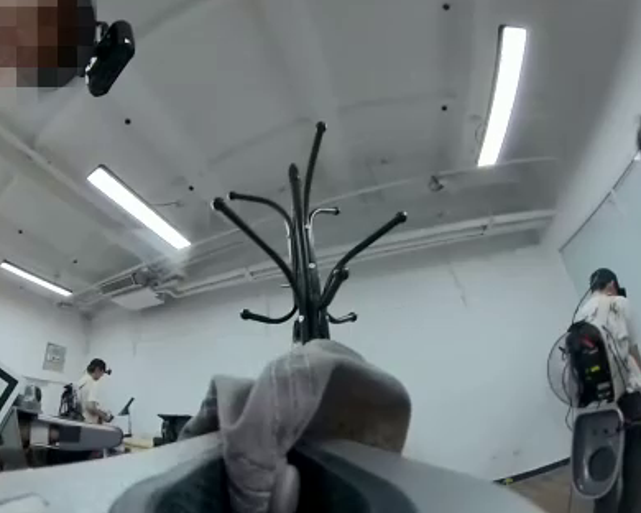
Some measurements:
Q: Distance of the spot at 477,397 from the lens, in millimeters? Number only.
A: 2281
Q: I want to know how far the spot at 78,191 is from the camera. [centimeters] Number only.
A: 222.3
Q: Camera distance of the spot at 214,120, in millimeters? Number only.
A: 2402
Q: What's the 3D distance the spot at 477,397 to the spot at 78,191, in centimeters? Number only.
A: 527.1
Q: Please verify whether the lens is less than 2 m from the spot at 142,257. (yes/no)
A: No
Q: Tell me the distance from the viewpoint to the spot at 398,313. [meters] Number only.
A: 2.946
